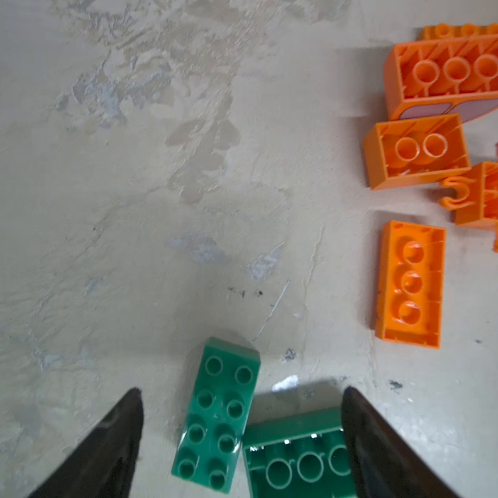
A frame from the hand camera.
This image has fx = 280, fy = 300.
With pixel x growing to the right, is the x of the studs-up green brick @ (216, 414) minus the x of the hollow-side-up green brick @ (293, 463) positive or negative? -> Negative.
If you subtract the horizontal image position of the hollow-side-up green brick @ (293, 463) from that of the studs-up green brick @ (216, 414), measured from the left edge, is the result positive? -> No.
